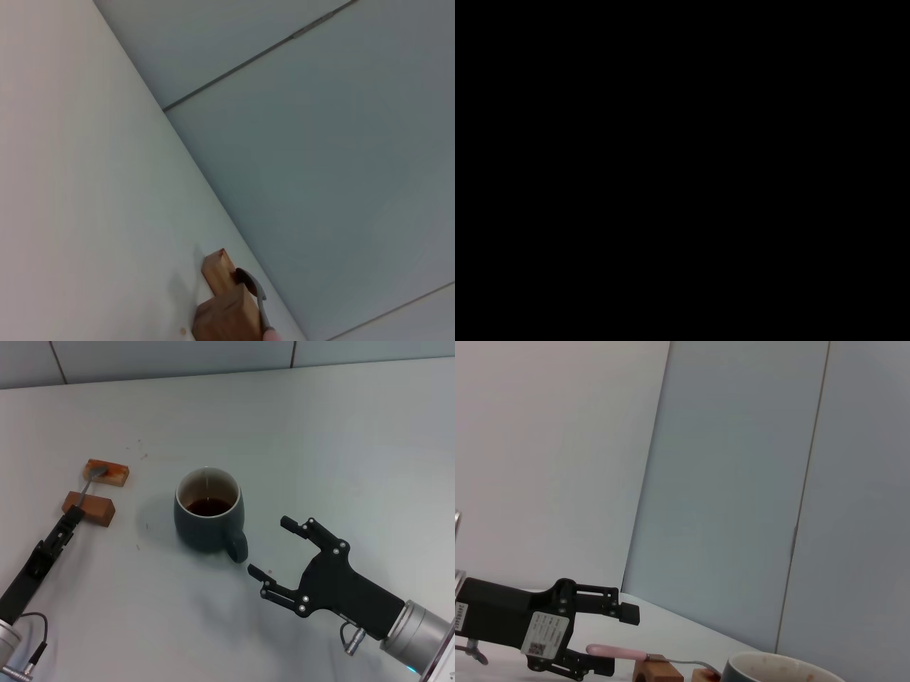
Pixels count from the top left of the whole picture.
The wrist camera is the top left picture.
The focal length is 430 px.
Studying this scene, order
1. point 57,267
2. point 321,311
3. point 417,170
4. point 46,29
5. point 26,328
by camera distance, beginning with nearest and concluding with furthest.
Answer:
point 26,328, point 57,267, point 46,29, point 417,170, point 321,311

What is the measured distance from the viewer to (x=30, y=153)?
0.155 metres

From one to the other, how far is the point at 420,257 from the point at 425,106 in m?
0.203

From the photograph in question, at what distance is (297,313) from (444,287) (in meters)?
0.205

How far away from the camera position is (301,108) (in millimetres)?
485

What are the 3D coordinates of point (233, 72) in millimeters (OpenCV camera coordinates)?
(11, -108, 466)

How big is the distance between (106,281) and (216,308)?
0.077 metres

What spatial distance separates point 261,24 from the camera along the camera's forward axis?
448 millimetres

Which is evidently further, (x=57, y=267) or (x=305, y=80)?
(x=305, y=80)

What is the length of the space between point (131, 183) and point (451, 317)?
22.34 inches

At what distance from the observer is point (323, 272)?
570 mm

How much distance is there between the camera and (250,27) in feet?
1.471

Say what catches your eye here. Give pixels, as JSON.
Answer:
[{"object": "spoon bowl", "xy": [248, 281]}]

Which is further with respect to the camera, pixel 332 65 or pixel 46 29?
pixel 332 65

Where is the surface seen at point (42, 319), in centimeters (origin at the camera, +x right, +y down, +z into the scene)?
(-4.8, 3.9, 11.7)

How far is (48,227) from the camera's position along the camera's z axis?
0.466 feet

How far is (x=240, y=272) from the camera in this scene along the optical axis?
0.922 feet

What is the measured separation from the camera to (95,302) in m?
0.144
